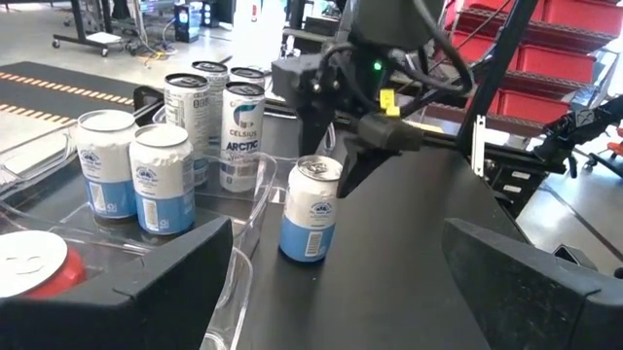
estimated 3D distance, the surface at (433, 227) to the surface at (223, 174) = 33.4 centimetres
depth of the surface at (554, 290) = 6.3 centimetres
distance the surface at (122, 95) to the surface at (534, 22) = 326.3 centimetres
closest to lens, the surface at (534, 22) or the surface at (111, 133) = the surface at (111, 133)
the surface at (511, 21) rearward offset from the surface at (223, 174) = 18.3 centimetres
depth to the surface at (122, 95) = 267.3 centimetres
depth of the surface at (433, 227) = 49.6 centimetres
